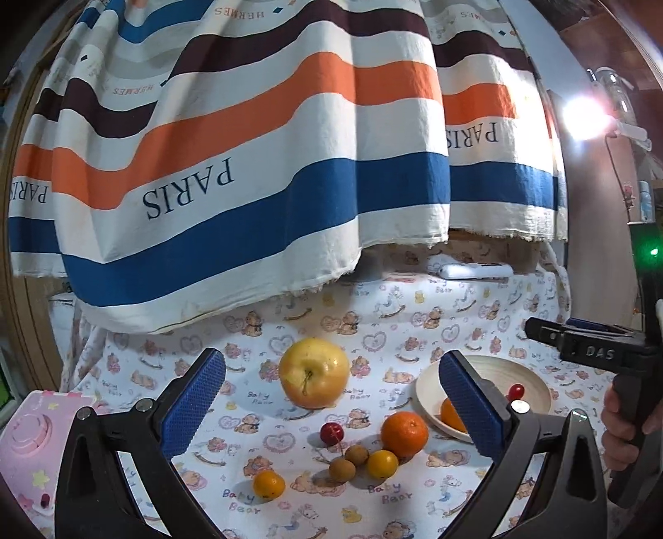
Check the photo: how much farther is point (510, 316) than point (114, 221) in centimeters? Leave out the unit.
16.2
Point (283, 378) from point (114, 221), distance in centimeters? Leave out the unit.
29.5
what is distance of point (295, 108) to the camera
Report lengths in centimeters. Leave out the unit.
23.2
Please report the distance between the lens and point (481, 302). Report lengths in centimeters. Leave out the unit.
37.2
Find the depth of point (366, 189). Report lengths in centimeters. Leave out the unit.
29.8
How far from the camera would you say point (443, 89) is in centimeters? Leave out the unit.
33.7
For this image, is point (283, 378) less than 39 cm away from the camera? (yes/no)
Yes.
